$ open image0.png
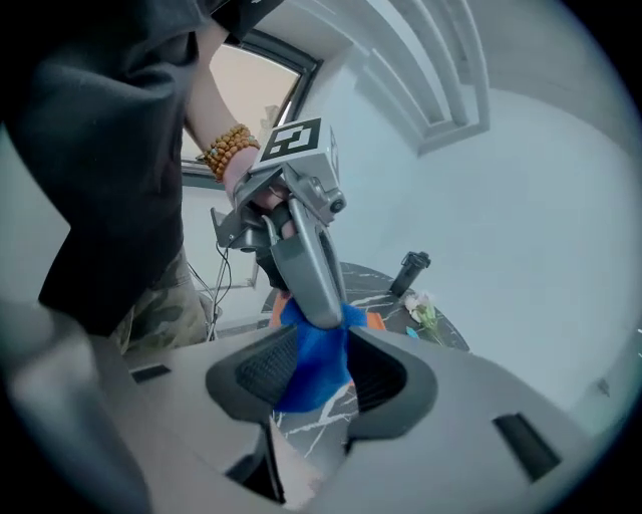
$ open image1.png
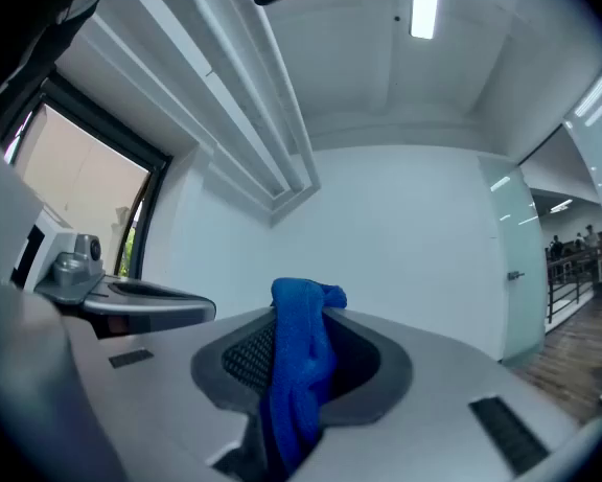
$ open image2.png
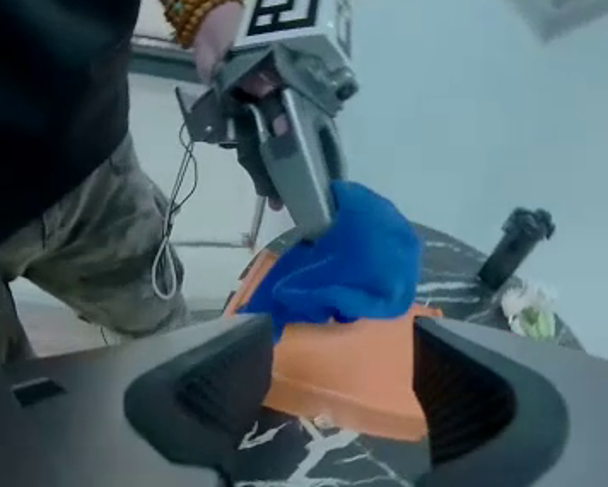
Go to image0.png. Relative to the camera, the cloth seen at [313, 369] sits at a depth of 9.1 cm.
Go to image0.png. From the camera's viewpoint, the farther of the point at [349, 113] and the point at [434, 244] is the point at [434, 244].
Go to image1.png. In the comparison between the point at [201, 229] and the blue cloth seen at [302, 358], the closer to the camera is the blue cloth seen at [302, 358].
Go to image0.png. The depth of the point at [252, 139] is 14.7 cm.
